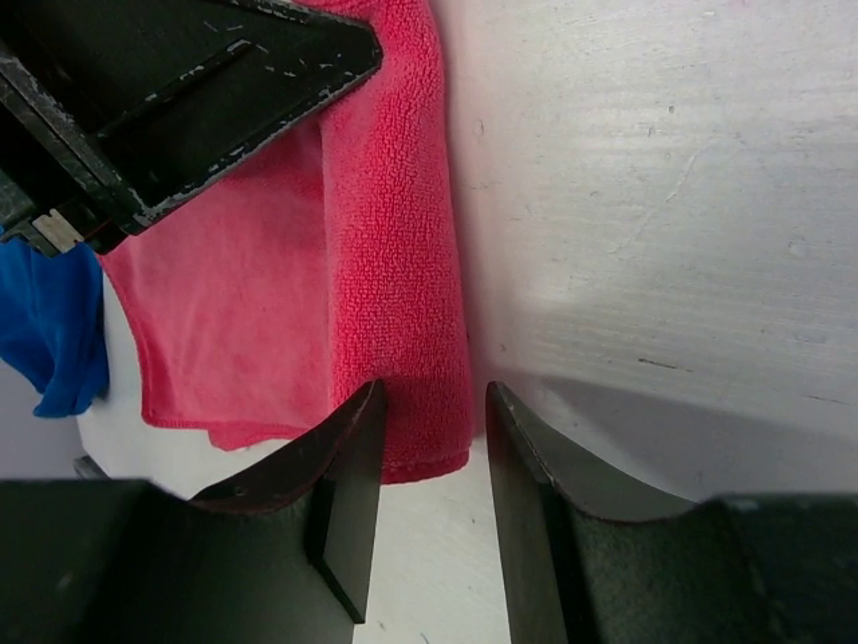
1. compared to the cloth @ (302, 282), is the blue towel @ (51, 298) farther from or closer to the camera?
Farther
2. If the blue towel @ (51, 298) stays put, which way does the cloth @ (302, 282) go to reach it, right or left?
Left
